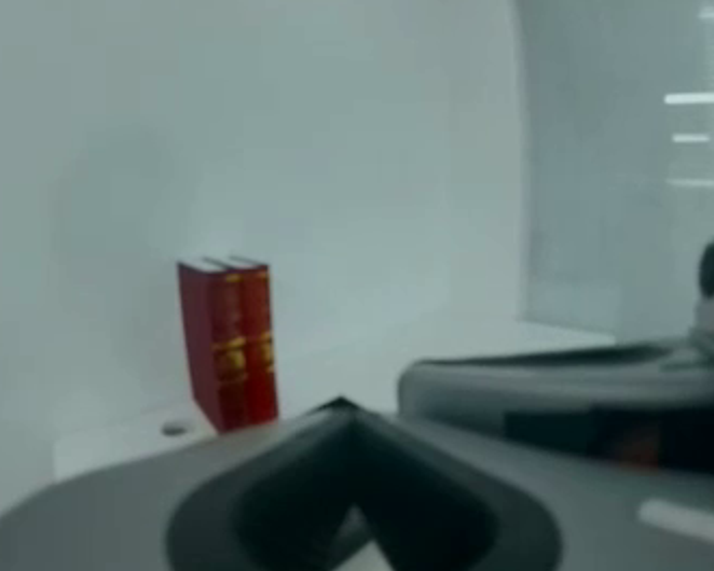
Estimate depth: the surface at (216, 39). [m]
=> 0.481
Estimate depth: the surface at (117, 369). [m]
=> 0.467
Estimate depth: the surface at (447, 330). [m]
=> 0.957
Estimate depth: the surface at (111, 1). [m]
=> 0.333
Estimate depth: the surface at (212, 322). [m]
=> 0.421
Estimate depth: the surface at (279, 263). [m]
=> 0.670
the depth at the surface at (467, 5)? [m]
=> 0.914
